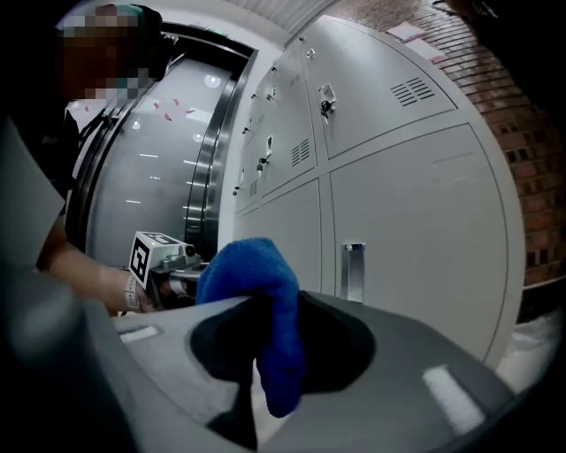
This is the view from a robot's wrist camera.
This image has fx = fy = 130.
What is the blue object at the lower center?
Cloth
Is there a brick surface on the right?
Yes, there is.
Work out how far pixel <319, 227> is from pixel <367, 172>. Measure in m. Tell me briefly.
~0.137 metres
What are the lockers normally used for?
They are used for storing belongings securely.
